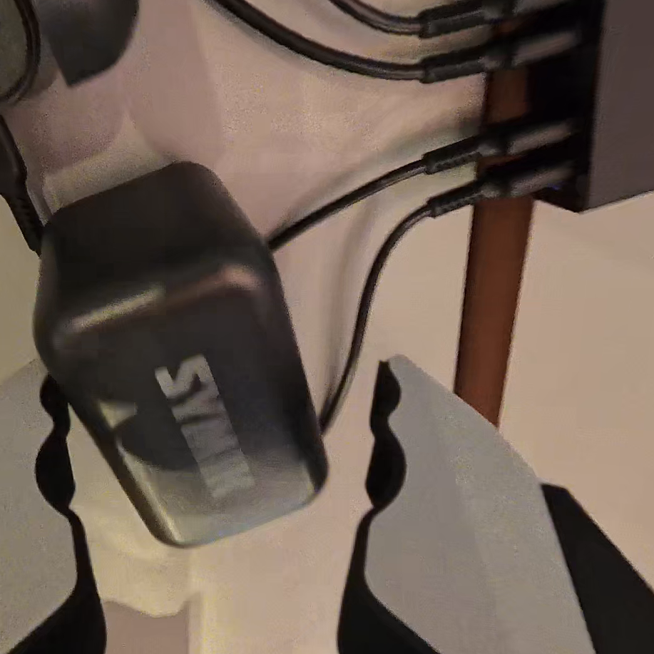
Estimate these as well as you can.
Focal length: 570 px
Depth reading at pixel 112,346 (centimetres)?
Answer: approximately 9.8 centimetres
From the camera, how far is the closed black charger seen at 181,357 (centimetres)?
Answer: approximately 10.4 centimetres
Depth check: is pixel 542,396 in front of pixel 503,523 from the camera's point of view?
Answer: no
